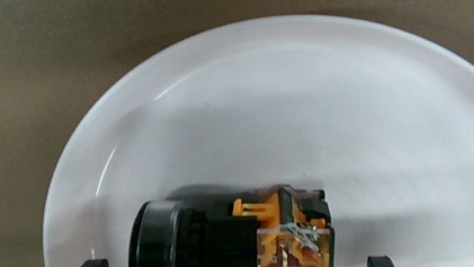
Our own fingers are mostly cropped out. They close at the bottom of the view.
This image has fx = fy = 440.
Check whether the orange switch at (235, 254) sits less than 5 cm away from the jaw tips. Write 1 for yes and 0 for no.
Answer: 1
